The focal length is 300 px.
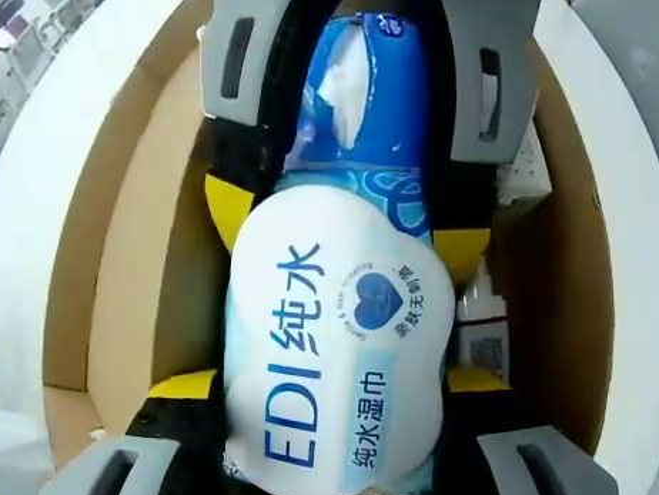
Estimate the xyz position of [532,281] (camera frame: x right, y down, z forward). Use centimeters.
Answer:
(9.8, 1.7, 12.2)

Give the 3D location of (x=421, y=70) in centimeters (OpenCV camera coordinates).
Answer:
(5.3, -9.9, 14.4)

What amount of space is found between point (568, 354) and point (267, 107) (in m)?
0.141

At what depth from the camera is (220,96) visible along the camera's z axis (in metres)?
0.082

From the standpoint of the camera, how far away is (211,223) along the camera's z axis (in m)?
0.117

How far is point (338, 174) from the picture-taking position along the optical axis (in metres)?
0.110

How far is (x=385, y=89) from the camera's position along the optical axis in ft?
0.445

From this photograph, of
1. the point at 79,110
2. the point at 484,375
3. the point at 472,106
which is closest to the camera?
the point at 472,106

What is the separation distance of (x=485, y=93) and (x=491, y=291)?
99 mm

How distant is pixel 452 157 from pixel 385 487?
0.347 ft

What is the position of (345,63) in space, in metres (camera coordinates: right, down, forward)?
(0.010, -0.105, 0.150)

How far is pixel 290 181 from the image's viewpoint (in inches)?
4.41

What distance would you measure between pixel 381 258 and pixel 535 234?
8.8 centimetres

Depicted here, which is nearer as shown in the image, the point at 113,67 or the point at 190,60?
the point at 190,60

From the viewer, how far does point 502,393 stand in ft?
0.247

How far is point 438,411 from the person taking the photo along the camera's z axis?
7.9 centimetres

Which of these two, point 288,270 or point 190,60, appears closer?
point 288,270

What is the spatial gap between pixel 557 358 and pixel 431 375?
6.4cm

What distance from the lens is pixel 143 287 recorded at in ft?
0.331

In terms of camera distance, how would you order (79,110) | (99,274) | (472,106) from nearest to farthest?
(472,106)
(99,274)
(79,110)

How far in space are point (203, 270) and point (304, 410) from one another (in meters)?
0.066

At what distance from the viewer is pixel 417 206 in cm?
9.9

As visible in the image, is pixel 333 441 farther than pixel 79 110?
No
